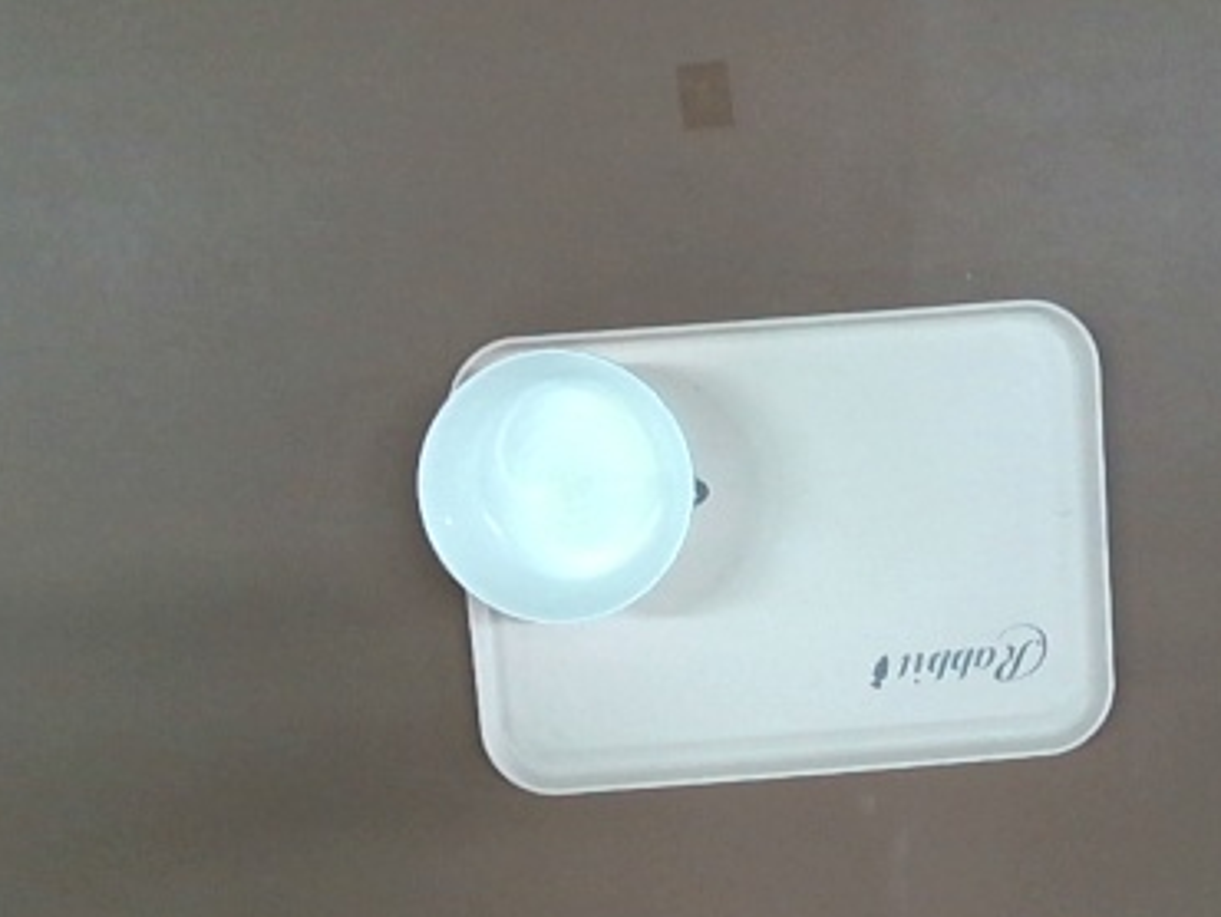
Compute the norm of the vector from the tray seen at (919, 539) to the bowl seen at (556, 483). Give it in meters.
My estimate is 0.174 m.
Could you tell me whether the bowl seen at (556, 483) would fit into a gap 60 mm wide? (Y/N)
N
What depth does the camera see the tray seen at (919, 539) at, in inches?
Looks like 24.2 in.
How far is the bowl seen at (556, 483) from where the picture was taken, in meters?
Depth: 0.591 m.
